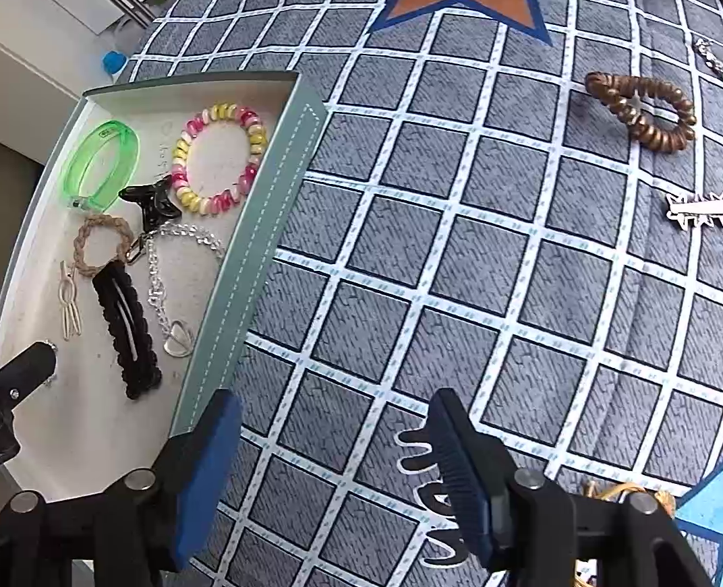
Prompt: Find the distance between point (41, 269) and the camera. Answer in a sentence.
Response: It's 10.0 inches away.

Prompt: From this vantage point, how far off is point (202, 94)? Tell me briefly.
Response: Estimated at 8.5 inches.

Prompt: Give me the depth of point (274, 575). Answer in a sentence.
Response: It's about 6.5 inches away.

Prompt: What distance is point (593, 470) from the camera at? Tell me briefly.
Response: Around 5.5 inches.

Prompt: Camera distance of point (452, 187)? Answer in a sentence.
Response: I'd estimate 7.1 inches.

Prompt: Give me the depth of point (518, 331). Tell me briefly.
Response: Around 6.3 inches.

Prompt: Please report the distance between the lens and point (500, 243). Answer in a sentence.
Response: I'd estimate 6.7 inches.

